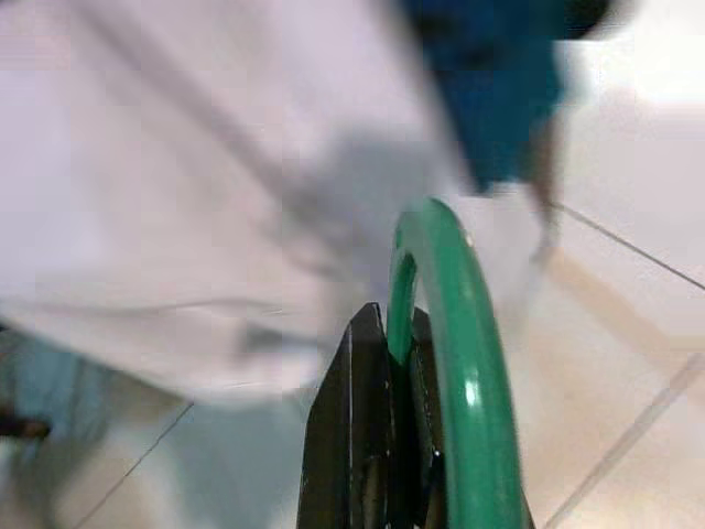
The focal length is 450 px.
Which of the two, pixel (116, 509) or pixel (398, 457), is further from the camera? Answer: Pixel (116, 509)
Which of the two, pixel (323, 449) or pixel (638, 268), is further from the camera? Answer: Pixel (638, 268)
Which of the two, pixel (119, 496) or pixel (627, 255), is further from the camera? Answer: Pixel (119, 496)
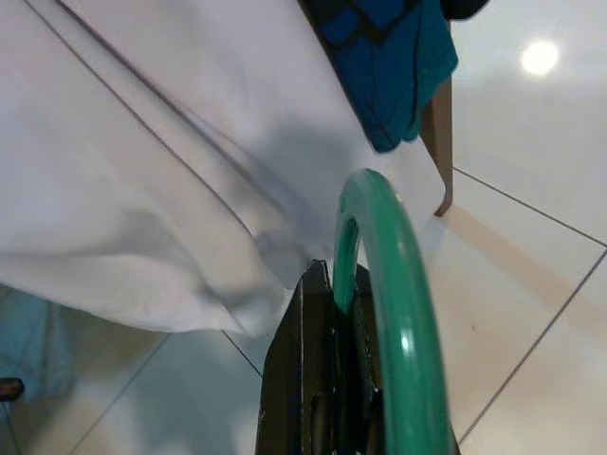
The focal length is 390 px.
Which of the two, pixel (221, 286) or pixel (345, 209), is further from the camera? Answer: Pixel (221, 286)
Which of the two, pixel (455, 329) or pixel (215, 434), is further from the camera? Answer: Pixel (215, 434)
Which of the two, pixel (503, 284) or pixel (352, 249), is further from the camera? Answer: Pixel (503, 284)
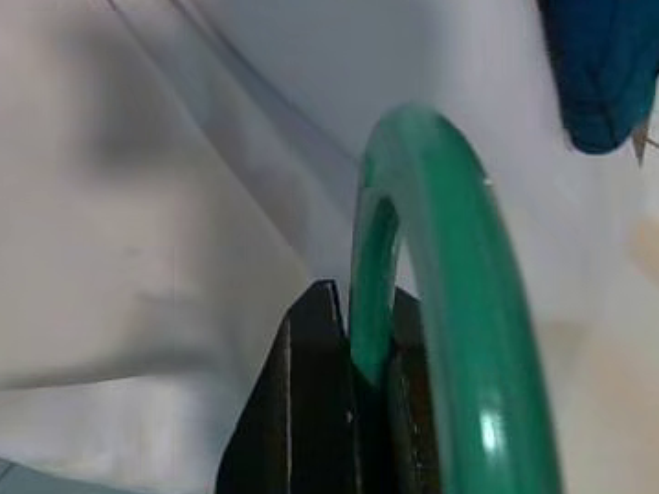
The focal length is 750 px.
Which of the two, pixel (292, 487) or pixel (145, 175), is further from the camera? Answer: Pixel (145, 175)
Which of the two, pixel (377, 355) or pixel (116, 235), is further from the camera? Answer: Pixel (116, 235)
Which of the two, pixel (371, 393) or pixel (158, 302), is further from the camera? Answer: Pixel (158, 302)
